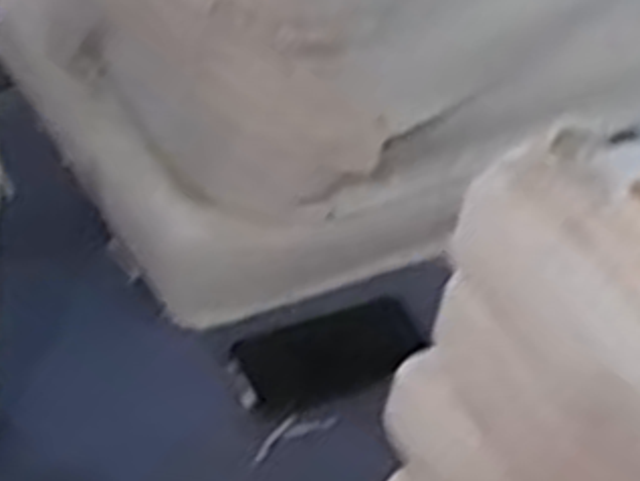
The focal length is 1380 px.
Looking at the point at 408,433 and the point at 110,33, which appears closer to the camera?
the point at 408,433

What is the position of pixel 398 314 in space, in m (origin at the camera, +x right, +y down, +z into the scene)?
(0.068, 0.065, 1.225)

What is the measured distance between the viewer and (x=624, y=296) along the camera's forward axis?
750mm

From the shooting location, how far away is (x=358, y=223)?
1185 mm

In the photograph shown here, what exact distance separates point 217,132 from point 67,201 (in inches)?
9.48

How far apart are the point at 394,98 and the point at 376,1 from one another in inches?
3.84

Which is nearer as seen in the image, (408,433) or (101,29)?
(408,433)

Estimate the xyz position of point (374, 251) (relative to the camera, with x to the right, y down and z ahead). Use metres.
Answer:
(0.046, 0.010, 1.208)

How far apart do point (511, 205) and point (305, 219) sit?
1.225 ft

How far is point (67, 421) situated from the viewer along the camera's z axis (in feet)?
3.445

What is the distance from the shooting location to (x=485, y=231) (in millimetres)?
817

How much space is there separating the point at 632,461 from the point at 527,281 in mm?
114

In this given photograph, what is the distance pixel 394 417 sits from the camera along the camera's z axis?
992mm

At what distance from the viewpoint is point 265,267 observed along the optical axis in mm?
1178

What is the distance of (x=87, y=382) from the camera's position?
108.0 cm

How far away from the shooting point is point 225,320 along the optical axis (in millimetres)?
1192

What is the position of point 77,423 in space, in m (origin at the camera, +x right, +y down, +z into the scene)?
(-0.187, 0.142, 1.051)

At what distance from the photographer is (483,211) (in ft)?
2.673

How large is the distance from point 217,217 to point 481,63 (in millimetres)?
248

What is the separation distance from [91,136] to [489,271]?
0.579 meters
